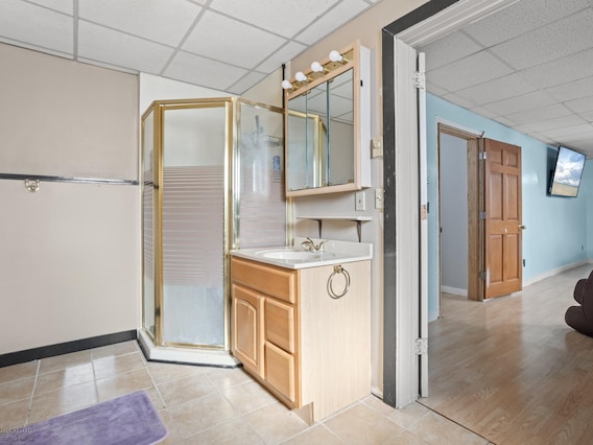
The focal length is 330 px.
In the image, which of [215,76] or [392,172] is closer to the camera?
[392,172]

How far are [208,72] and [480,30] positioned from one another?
2.15 m

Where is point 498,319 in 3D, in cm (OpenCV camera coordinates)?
(209, 100, 334)

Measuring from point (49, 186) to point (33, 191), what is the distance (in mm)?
105

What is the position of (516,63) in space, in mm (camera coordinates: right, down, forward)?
(1758, -1273, 2579)

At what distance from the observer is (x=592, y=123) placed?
4.18 meters

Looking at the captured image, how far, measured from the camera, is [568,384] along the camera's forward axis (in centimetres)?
204

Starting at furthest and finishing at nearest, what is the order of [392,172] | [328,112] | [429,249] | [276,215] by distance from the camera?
[429,249], [276,215], [328,112], [392,172]

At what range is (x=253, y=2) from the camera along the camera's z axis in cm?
198

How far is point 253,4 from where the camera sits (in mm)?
1996

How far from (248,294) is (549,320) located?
316 cm

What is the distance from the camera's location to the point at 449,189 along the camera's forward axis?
4.40 metres

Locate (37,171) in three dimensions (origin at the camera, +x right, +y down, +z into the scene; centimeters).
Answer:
(-200, -39, 263)

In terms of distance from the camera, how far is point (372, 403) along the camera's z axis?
189cm

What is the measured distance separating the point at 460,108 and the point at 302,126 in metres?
2.19

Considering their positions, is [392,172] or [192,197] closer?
[392,172]

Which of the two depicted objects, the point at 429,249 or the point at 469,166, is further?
the point at 469,166

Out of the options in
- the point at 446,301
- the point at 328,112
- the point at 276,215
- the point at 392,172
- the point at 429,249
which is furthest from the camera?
the point at 446,301

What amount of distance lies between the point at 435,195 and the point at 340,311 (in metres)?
2.05

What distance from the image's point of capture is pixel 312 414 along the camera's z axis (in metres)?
1.74

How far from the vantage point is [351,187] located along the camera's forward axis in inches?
78.9

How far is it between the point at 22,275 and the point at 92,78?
1657 mm

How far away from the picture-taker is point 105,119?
2.89 meters
